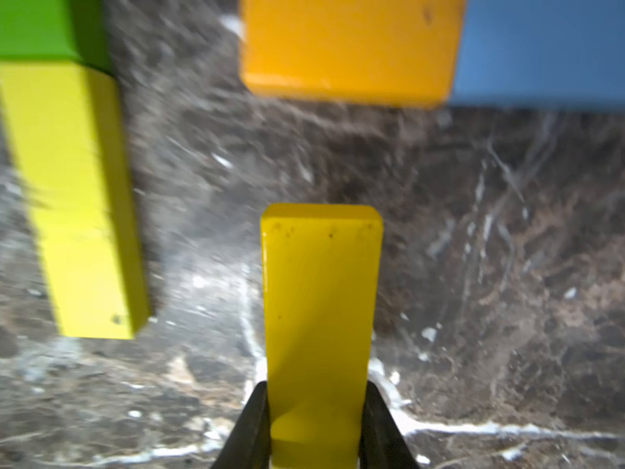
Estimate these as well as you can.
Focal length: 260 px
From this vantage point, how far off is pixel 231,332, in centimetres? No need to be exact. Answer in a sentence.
The camera is separated from pixel 231,332 by 11 centimetres.
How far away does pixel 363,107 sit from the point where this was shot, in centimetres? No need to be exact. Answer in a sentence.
The z-distance from the camera to pixel 363,107 is 9 centimetres.
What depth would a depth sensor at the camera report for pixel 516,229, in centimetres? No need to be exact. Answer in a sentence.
The scene depth at pixel 516,229 is 10 centimetres.
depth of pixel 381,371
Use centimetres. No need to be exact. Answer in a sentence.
Seen from the camera, pixel 381,371 lies at a depth of 12 centimetres.
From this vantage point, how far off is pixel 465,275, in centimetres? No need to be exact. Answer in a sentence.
The range from the camera to pixel 465,275 is 10 centimetres.
